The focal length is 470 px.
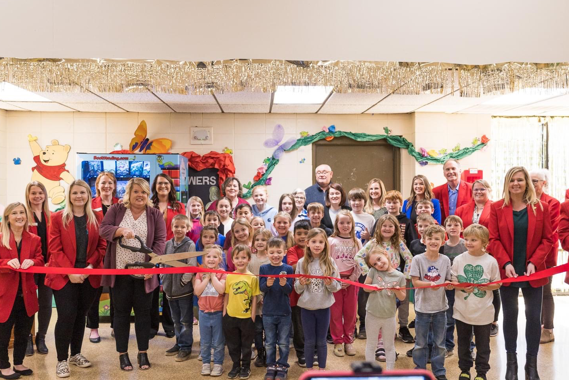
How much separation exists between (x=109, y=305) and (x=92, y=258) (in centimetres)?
166

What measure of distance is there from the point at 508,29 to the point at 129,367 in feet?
12.1

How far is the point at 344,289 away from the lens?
12.8ft

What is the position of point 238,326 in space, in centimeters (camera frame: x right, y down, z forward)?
(-34, 101, 346)

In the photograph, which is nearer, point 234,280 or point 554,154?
point 234,280

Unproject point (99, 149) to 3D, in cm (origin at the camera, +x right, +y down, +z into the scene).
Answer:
(-267, -59, 688)

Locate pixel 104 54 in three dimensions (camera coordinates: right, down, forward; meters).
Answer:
(-1.14, -0.85, 3.03)

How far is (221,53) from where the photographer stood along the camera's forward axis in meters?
3.05

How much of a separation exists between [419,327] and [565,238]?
4.05ft

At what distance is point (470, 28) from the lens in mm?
3066

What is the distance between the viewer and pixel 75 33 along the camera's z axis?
3.03 metres

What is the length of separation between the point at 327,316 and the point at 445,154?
4.14m

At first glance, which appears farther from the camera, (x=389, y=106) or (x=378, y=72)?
(x=389, y=106)

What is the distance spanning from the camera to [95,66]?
3097mm

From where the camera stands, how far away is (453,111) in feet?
22.1

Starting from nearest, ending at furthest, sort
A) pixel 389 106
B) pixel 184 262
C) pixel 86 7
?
pixel 86 7 < pixel 184 262 < pixel 389 106

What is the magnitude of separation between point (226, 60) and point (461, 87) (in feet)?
5.51

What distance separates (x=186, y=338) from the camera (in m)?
4.03

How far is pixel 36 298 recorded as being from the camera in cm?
360

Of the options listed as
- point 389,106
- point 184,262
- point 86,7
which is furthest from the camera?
point 389,106

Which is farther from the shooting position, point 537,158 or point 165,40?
point 537,158

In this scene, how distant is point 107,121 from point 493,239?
5518mm

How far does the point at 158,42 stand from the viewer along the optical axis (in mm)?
3031
